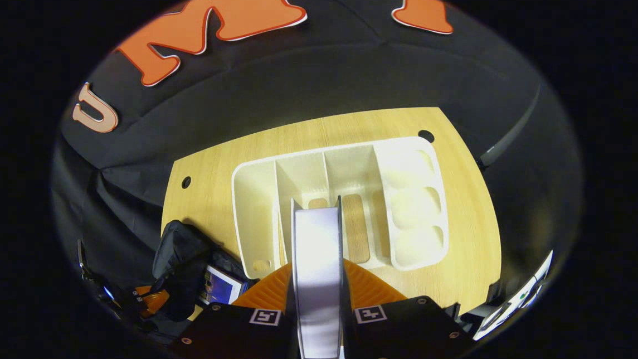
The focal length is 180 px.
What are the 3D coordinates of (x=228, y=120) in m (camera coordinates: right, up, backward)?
(-0.263, 0.201, -0.453)

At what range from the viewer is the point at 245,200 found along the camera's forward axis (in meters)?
0.322

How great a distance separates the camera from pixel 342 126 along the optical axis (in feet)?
1.675

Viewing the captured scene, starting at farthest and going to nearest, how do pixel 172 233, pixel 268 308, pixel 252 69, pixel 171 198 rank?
pixel 171 198, pixel 172 233, pixel 252 69, pixel 268 308

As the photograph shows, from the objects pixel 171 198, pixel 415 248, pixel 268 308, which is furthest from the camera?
pixel 171 198

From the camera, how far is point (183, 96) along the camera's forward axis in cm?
29.1

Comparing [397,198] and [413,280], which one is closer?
[397,198]

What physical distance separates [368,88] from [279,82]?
0.715 ft

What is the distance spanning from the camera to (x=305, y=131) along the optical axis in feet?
1.725

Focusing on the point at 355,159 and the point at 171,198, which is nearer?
the point at 355,159

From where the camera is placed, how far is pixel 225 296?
0.314m

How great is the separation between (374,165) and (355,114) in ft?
1.018

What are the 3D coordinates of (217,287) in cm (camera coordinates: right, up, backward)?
(-26.1, -31.5, -32.6)

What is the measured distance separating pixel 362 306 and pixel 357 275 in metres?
0.039

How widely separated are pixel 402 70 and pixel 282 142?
0.410 meters

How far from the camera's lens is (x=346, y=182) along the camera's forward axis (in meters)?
0.394

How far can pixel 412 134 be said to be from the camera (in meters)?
0.464

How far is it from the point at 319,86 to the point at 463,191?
479 millimetres

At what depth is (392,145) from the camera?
259 millimetres

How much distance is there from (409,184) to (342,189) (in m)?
0.193

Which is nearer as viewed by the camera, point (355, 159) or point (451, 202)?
point (355, 159)

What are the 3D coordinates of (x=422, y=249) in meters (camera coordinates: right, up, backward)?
(0.157, -0.115, -0.216)

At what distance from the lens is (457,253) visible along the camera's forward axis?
30.3 centimetres
